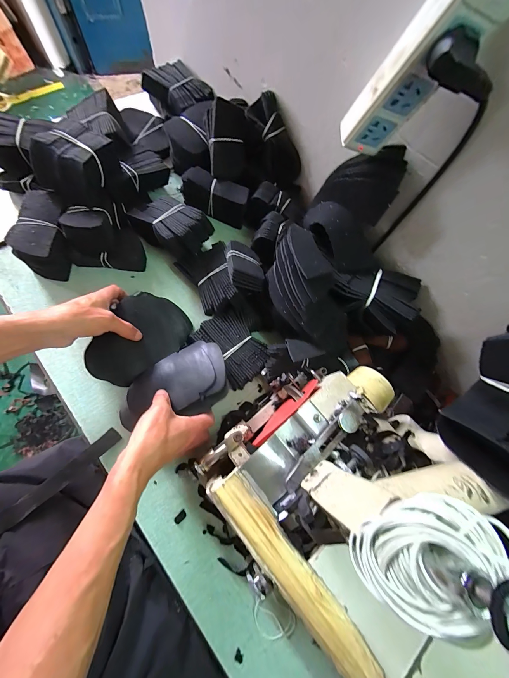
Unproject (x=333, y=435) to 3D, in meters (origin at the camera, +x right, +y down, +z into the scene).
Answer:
(0.093, 0.114, 0.307)

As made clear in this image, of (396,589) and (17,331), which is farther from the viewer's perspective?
(17,331)

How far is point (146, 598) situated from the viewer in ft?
1.192

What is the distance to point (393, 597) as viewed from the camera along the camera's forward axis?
0.423 ft

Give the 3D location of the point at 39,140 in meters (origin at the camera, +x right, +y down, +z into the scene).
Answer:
(-0.314, -0.290, 0.380)

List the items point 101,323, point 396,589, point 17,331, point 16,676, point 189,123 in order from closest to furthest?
point 396,589, point 16,676, point 17,331, point 101,323, point 189,123

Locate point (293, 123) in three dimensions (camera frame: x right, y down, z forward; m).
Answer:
(0.064, -0.352, 0.424)

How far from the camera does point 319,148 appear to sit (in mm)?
418

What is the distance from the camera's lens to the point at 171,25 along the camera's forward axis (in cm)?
65.2

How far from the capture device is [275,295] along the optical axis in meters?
0.398

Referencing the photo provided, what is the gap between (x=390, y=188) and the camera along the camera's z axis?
328mm

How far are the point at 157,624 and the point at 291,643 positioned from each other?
0.186 meters

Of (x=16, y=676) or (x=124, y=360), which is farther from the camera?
(x=124, y=360)

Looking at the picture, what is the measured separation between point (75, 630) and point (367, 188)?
547 millimetres

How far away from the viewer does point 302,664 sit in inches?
13.96

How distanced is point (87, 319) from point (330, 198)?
0.390 metres

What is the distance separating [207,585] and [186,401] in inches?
10.25

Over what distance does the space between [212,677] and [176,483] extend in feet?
0.828

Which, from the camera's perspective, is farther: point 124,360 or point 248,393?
point 248,393

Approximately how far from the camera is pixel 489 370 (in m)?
0.301

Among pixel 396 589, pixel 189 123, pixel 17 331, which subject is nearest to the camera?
pixel 396 589

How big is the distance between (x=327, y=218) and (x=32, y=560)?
574 millimetres

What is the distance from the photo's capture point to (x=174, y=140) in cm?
48.4
